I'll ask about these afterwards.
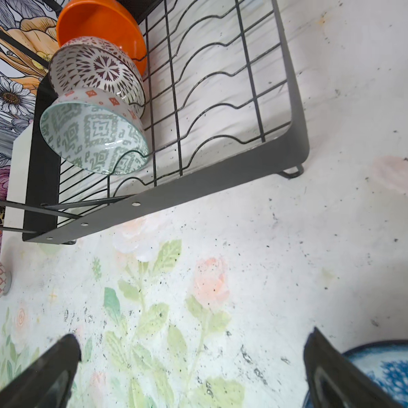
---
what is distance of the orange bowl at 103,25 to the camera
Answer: About 289 millimetres.
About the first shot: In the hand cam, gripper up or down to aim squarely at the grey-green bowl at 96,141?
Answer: Go up to aim at the grey-green bowl at 96,141.
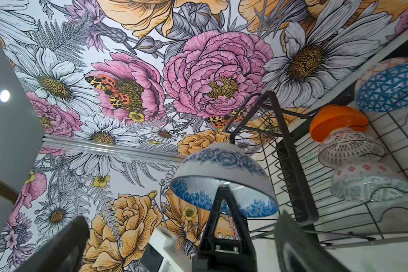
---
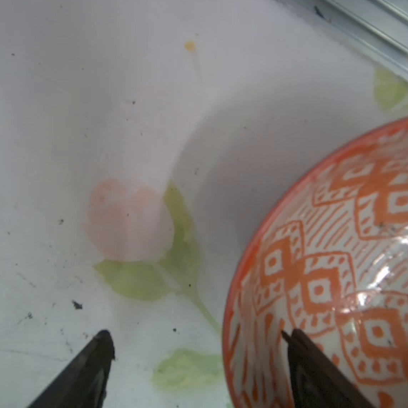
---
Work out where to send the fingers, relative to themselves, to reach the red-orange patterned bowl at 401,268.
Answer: Roughly 85 millimetres to the right, 21 millimetres up and 16 millimetres forward.
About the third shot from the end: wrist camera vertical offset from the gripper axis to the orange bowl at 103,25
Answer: Jog 160 millimetres up.
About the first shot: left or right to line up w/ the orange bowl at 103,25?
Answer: Hmm, left.
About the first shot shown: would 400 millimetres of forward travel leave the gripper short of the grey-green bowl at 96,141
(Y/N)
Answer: N
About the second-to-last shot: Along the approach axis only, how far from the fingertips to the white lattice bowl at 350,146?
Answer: Something like 248 millimetres.
